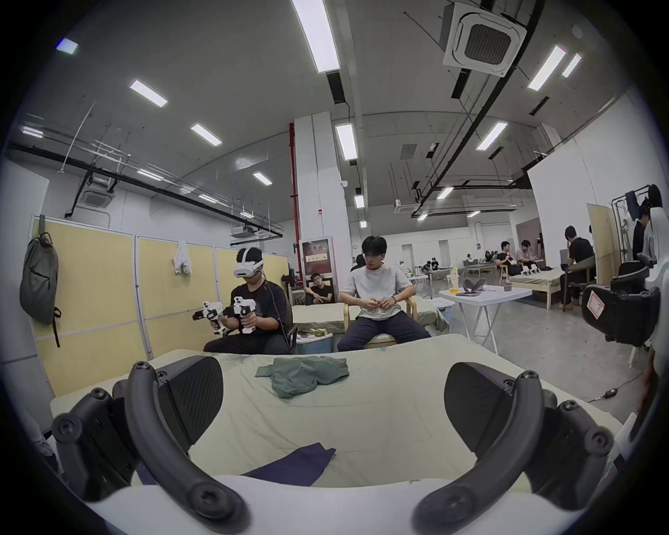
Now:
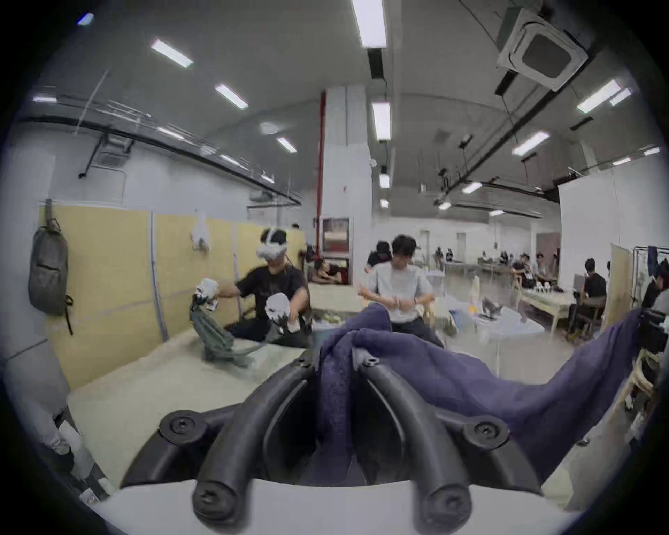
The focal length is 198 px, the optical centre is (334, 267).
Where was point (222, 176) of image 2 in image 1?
[204, 214]
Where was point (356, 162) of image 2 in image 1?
[328, 184]
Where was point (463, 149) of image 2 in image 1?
[431, 158]
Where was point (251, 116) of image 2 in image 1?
[226, 153]
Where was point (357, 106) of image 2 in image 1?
[324, 132]
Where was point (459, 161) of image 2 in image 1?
[428, 170]
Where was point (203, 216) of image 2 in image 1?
[183, 242]
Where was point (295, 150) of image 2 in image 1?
[270, 183]
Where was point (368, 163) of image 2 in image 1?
[340, 184]
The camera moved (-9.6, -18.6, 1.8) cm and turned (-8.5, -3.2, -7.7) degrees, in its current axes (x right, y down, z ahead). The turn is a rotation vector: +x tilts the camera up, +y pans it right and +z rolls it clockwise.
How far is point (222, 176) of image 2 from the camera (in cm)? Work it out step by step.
In image 1: (204, 214)
Lens distortion: too large to triangulate
Depth: about 807.6 cm
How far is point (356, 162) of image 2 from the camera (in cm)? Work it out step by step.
In image 1: (328, 184)
Lens distortion: too large to triangulate
Depth: about 394.7 cm
